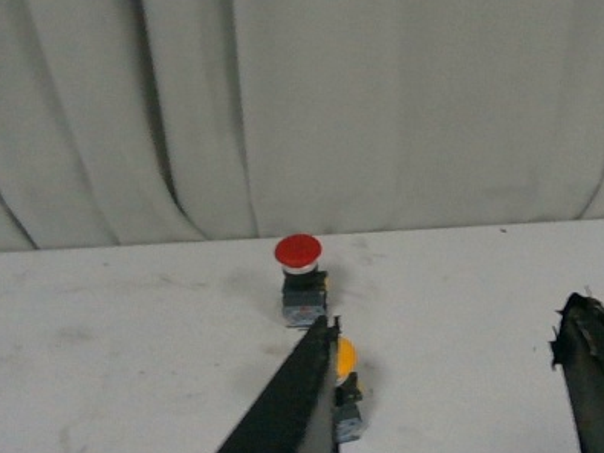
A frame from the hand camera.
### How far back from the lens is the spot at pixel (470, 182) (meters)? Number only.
0.560

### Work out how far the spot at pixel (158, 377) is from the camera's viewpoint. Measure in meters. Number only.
0.500

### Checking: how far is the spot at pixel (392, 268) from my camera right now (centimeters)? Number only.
56.9

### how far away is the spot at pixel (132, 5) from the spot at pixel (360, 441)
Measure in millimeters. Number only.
362

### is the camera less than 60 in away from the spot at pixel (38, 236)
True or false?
true

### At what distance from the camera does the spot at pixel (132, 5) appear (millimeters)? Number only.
469

